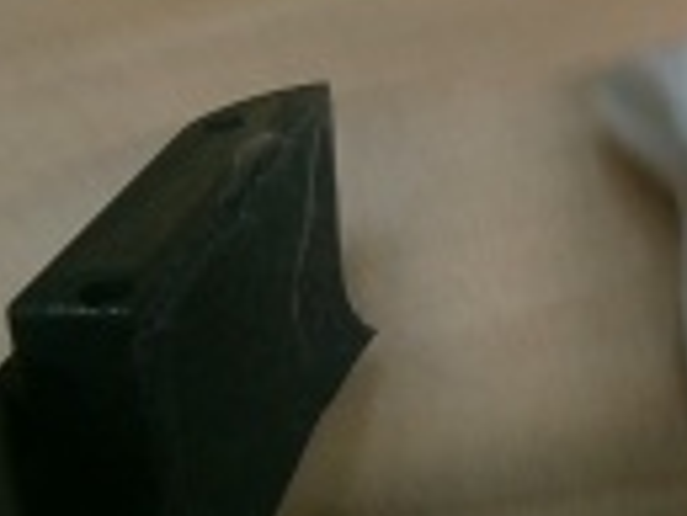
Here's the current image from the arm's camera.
Q: Looking at this photo, is the surface at (93, 183) or the surface at (306, 140) farther from where the picture was taken?
A: the surface at (93, 183)
Q: Straight-line distance, the surface at (93, 183) to the surface at (529, 87)?
A: around 0.044 m
Q: Camera distance of the surface at (465, 295)?
A: around 0.112 m
Q: What's the camera depth reading for the surface at (77, 316)?
A: around 0.068 m
Q: How much distance separates the camera from the surface at (391, 513)?
A: around 0.107 m
Q: I'm wondering how far the surface at (519, 476) is from the surface at (77, 316).
A: around 0.051 m
Q: What's the distance between the surface at (465, 295) and the surface at (306, 140)?
A: around 0.031 m
Q: Need depth of the surface at (529, 87) from the camera.
A: around 0.118 m
